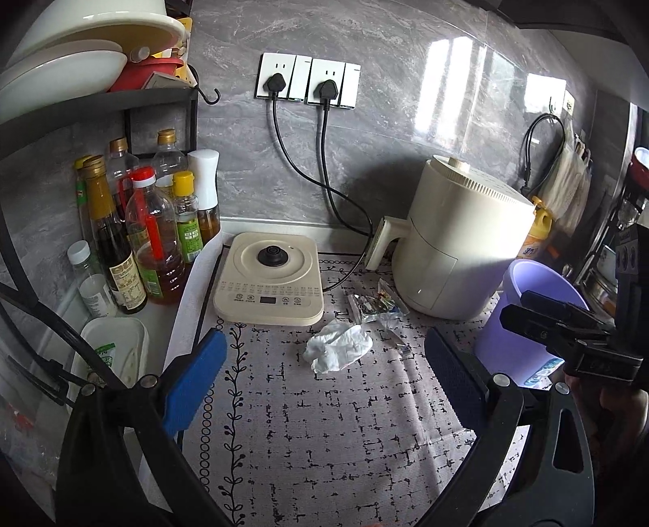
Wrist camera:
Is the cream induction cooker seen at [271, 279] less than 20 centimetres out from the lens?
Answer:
nope
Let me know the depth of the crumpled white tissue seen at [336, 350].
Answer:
about 34 centimetres
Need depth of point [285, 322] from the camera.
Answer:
about 35 centimetres
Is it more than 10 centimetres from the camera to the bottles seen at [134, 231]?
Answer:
yep
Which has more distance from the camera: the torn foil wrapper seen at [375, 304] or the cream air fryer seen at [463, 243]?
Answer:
the torn foil wrapper
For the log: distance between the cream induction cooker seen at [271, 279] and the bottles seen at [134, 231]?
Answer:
about 23 centimetres
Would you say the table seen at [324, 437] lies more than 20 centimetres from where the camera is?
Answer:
yep
